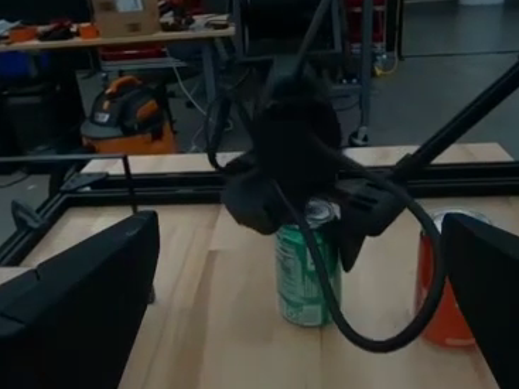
Seen from the camera, the green can lies at a depth of 18 inches.
For the jaws to point directly at the green can, the camera frame direction is down.
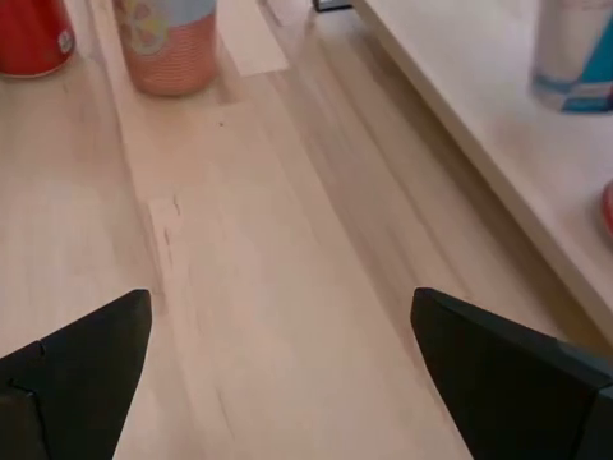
Seen from the camera, the orange Spindrift can at (166,26) lies at a depth of 10 inches.
For the jaws to point directly at the orange Spindrift can at (166,26), the camera frame direction is up.
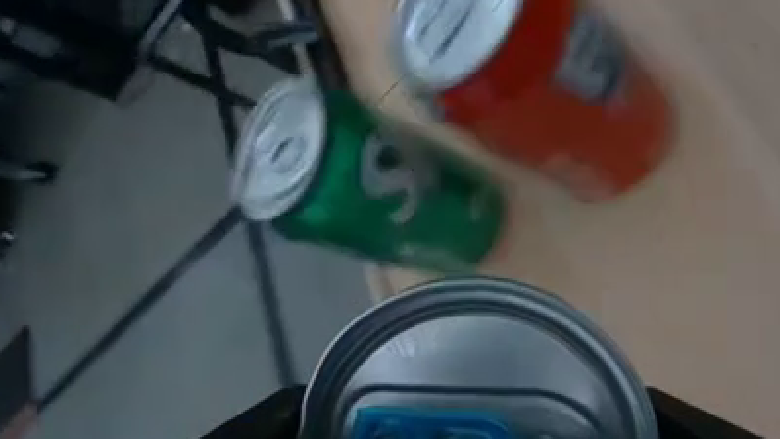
Seen from the camera, the green can at (359,191) lies at a depth of 9 inches.
For the jaws to point directly at the slim can at (516,59), the camera frame direction is up.
